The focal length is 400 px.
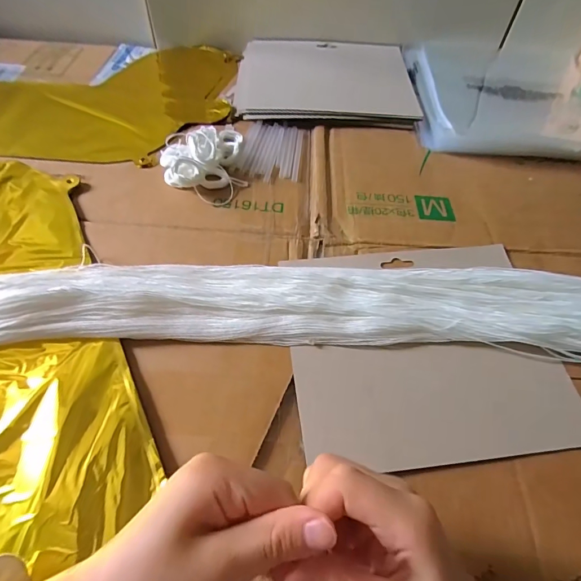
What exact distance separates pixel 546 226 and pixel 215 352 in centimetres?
31.6

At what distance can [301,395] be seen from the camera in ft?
0.872

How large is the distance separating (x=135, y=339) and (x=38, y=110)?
322 mm

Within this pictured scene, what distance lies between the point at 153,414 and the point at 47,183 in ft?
0.808

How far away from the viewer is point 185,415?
25.2 centimetres

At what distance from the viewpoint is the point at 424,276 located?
302 mm

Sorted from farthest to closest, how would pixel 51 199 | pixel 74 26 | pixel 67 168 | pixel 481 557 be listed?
pixel 74 26 → pixel 67 168 → pixel 51 199 → pixel 481 557

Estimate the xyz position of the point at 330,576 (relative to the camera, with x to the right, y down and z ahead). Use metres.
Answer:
(0.015, 0.105, 0.147)

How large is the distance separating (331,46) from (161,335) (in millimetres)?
460

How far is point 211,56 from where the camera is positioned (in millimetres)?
538

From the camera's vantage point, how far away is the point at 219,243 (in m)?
0.340

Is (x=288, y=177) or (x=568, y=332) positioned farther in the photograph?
(x=288, y=177)

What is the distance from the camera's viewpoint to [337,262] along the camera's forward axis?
33.1 cm

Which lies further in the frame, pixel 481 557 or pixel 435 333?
pixel 435 333

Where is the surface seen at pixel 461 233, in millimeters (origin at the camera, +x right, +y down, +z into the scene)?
(151, -50, 355)

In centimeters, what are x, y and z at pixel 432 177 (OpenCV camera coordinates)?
(14.2, -11.2, 40.2)

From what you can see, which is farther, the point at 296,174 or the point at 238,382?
the point at 296,174

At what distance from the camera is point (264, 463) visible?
244mm

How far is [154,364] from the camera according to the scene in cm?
27.1

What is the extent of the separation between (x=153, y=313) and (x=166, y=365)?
0.037 metres

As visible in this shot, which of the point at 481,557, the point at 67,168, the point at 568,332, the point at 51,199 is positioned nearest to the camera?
the point at 481,557

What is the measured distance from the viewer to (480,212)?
37.3 centimetres

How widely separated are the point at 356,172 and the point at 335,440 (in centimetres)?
26.2
